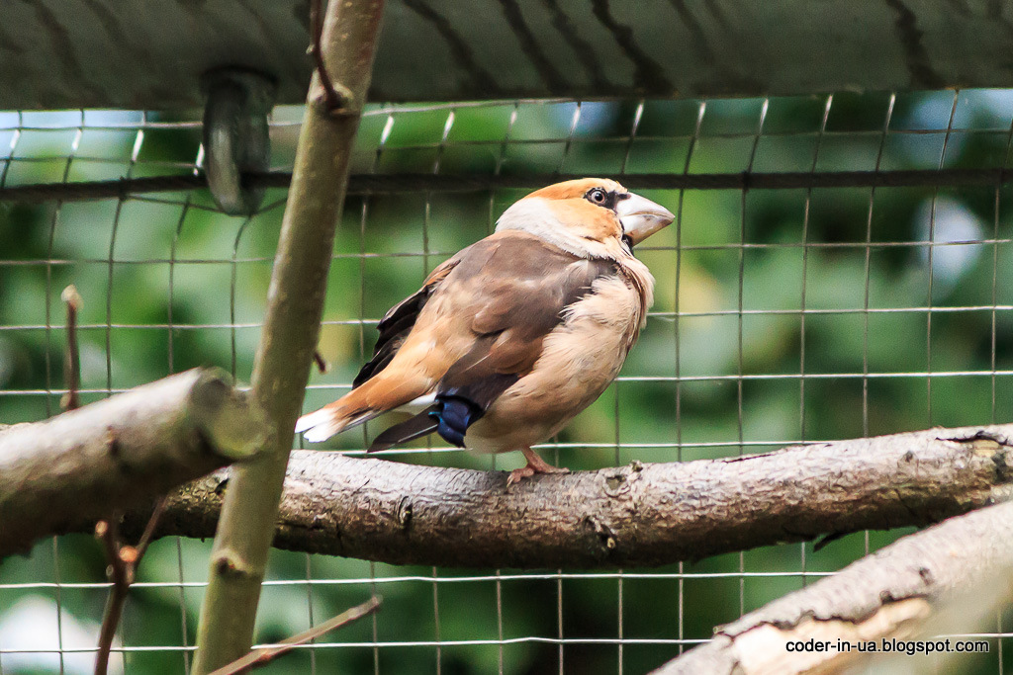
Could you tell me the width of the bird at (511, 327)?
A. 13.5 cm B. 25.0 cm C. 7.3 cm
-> C.
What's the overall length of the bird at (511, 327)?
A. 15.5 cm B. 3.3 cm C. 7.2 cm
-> A.
